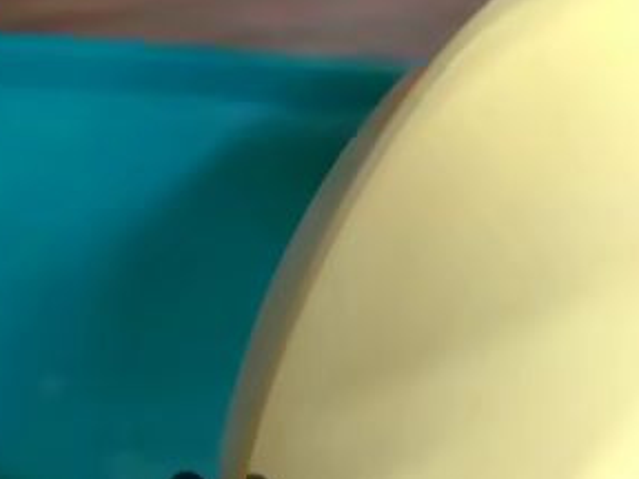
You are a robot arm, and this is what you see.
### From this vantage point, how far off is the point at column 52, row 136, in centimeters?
25

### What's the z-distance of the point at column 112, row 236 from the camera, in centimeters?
25

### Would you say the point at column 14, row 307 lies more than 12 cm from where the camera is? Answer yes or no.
yes

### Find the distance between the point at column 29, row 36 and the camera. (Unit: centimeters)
24

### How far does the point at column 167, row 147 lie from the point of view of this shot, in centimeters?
25

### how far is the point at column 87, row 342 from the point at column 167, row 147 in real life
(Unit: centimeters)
8

